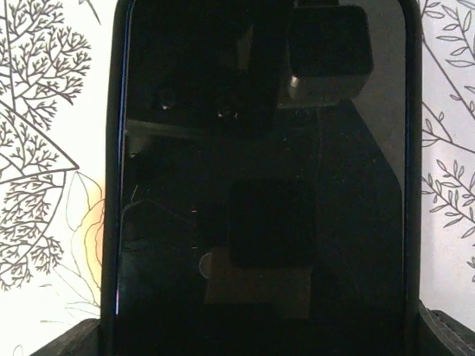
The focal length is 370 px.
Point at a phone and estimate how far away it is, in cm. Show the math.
Pixel: (260, 260)
Opposite edges: (106, 201), (419, 201)
Apparent span = 419 - 106 = 313 px
Real span ≈ 8.4 cm
Depth = focal length · real span / apparent span = 370 · 8.4 / 313 = 9.9 cm
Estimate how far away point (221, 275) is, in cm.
9.7
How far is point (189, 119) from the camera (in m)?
0.098
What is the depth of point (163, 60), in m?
0.098
